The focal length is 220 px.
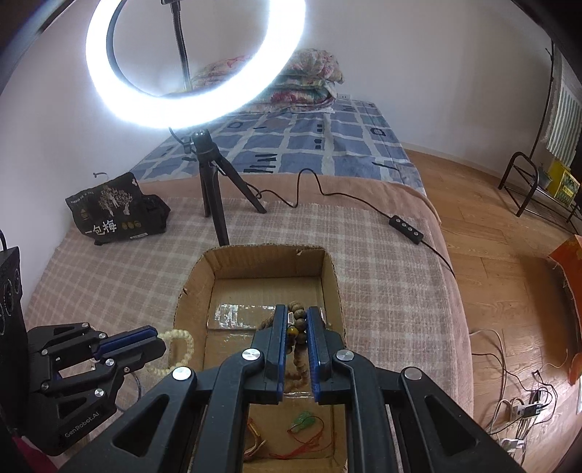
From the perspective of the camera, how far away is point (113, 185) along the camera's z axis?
0.955ft

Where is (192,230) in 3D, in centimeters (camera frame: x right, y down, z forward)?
(-19.1, -4.3, 39.3)

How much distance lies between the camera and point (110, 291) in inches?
12.04

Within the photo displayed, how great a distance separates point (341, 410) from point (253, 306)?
17.0 cm

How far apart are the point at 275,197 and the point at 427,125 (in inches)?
57.00

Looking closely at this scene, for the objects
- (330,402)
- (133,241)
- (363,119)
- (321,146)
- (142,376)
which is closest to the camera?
(330,402)

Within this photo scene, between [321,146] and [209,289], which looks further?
[321,146]

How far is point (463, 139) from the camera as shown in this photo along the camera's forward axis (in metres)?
1.135

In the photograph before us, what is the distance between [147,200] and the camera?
338mm

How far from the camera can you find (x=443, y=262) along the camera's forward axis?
32.7 cm

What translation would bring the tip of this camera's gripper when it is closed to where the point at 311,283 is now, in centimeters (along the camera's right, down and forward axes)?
(2.4, 0.6, 17.5)

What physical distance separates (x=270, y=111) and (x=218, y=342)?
3.305 feet

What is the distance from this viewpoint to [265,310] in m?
0.281

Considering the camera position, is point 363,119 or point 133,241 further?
point 363,119

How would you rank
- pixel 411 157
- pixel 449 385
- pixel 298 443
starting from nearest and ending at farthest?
1. pixel 298 443
2. pixel 449 385
3. pixel 411 157

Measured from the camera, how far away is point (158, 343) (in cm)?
13.9

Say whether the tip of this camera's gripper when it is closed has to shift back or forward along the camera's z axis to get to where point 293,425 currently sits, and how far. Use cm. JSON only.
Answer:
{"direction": "forward", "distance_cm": 6.0}

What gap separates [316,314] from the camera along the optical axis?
4.36 inches

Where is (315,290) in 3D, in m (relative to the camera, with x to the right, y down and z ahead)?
(0.031, 0.051, 0.298)

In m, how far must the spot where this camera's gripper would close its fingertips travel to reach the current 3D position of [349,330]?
0.164

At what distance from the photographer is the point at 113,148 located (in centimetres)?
54.9

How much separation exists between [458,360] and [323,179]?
0.433 m

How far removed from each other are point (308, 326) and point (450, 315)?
0.917 ft

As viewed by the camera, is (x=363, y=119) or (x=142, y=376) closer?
(x=142, y=376)

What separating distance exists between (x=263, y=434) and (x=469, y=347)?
315mm

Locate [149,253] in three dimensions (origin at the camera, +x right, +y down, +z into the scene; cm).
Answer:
(-27.0, 0.1, 36.1)

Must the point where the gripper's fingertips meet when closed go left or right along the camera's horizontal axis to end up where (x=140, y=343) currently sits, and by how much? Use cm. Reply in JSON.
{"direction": "left", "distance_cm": 11.3}
